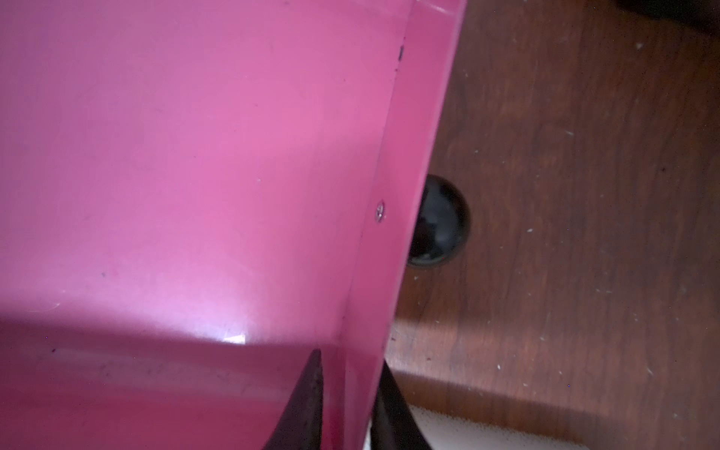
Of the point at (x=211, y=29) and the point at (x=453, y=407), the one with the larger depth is the point at (x=453, y=407).
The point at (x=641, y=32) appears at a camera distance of 10.4 cm.
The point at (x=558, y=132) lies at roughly 11.2 cm from the camera.
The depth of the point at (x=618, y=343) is 11.4 cm.
